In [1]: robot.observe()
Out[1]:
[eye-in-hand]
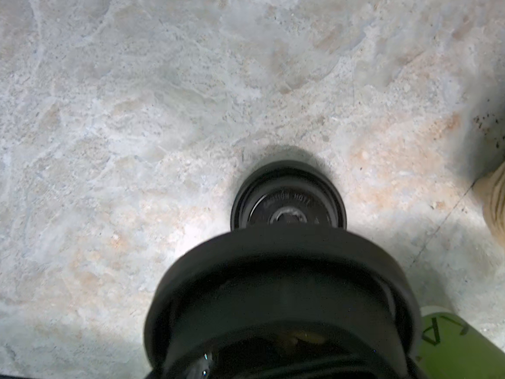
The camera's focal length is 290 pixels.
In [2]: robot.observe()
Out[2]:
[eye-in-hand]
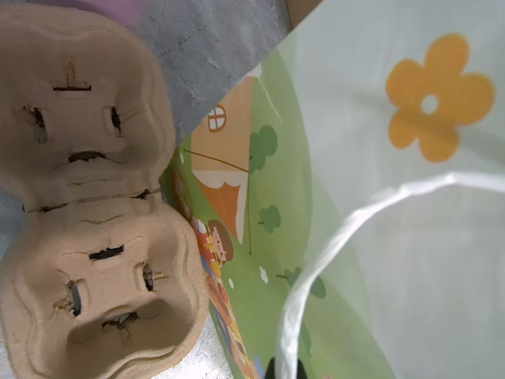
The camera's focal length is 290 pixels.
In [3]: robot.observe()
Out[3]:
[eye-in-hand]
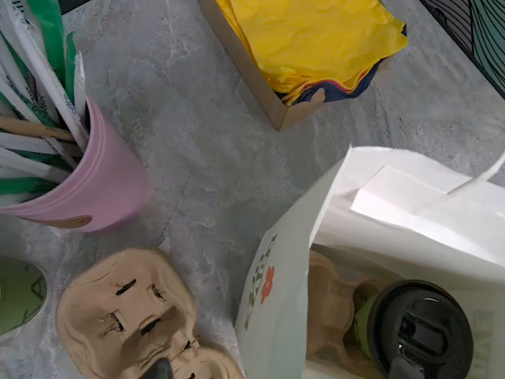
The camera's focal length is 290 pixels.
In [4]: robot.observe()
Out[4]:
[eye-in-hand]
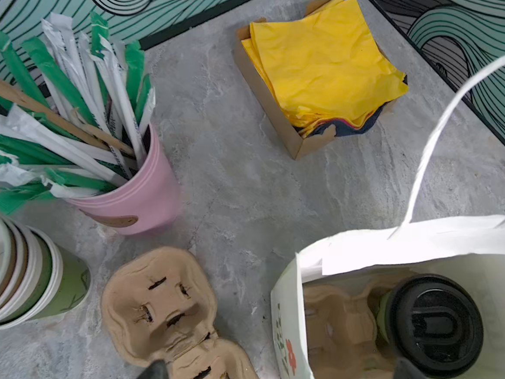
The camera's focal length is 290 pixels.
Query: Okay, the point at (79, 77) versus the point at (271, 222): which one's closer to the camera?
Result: point at (79, 77)
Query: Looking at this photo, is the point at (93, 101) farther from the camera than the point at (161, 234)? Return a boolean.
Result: false
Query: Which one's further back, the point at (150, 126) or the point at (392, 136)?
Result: point at (392, 136)
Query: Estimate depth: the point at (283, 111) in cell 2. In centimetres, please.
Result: 10.4
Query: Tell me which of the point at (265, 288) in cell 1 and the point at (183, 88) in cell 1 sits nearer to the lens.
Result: point at (265, 288) in cell 1
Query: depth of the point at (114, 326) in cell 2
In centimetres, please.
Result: 21.2
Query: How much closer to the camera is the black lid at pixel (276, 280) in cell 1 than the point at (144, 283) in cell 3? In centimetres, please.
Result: 24.7
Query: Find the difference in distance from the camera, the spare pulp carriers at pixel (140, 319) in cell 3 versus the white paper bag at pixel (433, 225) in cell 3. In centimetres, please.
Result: 14.8
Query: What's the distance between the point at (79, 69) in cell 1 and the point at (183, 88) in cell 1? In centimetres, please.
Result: 7.3
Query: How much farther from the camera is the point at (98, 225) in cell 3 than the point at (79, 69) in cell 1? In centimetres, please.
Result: 8.6
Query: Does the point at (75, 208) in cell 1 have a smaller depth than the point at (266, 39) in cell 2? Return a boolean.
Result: true
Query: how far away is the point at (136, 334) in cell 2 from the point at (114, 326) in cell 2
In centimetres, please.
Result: 1.9
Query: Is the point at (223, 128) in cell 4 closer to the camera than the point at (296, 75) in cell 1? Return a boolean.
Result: false
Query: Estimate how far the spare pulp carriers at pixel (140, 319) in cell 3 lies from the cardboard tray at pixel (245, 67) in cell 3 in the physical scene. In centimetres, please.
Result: 31.0
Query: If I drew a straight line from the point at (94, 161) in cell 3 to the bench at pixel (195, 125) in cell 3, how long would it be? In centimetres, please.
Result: 18.2
